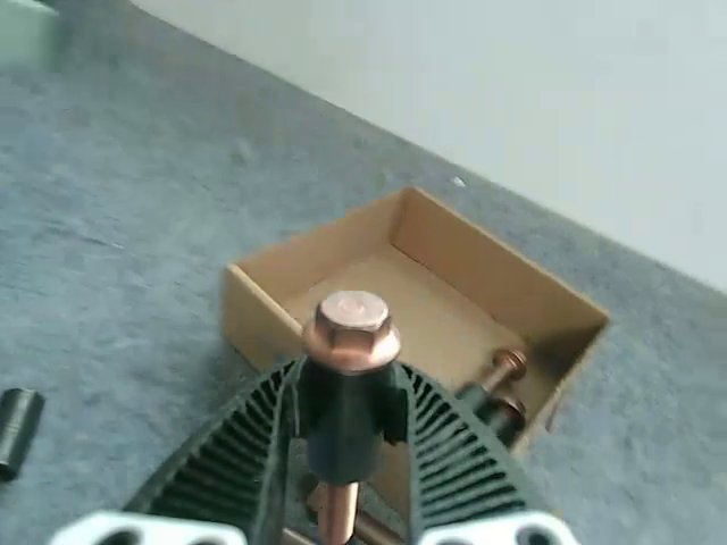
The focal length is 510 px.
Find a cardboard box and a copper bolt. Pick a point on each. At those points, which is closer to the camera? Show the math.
Cardboard box: at (466, 298), depth ≈ 34.0 cm
Copper bolt: at (352, 335), depth ≈ 10.4 cm
Compare the depths: 10.4 < 34.0
Answer: copper bolt
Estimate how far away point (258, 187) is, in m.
0.39
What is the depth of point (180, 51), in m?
0.56
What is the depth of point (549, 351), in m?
0.32
